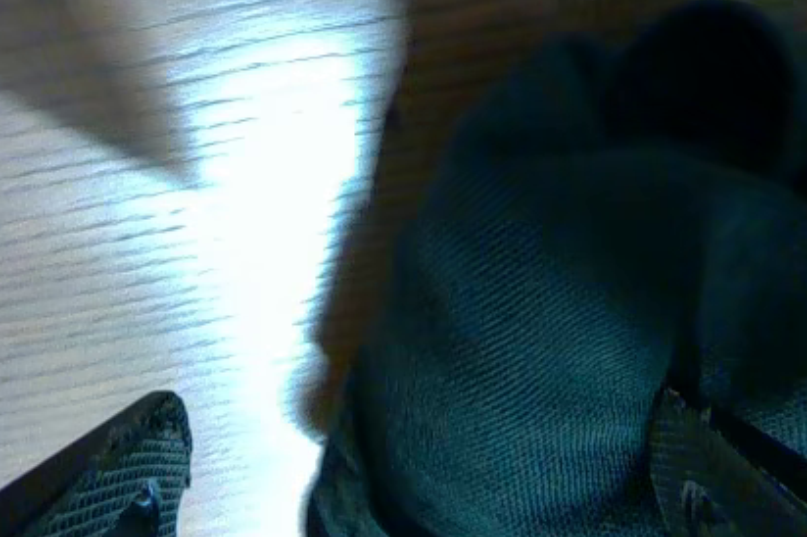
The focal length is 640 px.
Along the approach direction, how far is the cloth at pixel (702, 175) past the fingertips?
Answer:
Around 1.4 centimeters forward.
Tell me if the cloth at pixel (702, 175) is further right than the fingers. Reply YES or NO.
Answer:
YES
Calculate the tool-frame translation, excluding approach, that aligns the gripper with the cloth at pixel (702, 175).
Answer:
It's 4.2 centimeters right and 3.4 centimeters up.
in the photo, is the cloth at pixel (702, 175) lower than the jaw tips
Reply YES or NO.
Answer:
NO.
